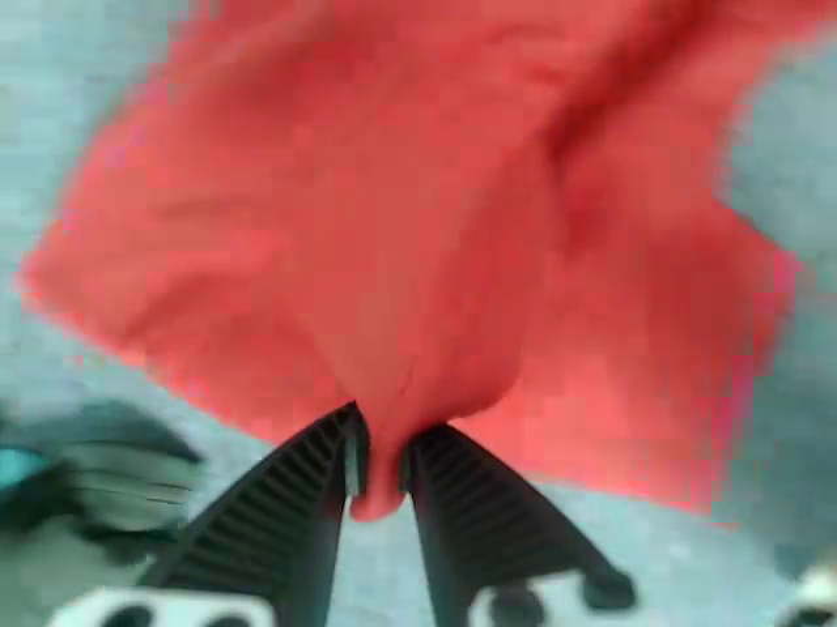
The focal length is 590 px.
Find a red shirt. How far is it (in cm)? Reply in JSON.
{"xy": [432, 235], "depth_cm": 18.7}
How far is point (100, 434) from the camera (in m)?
0.255
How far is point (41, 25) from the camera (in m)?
0.208
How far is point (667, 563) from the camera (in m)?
0.237
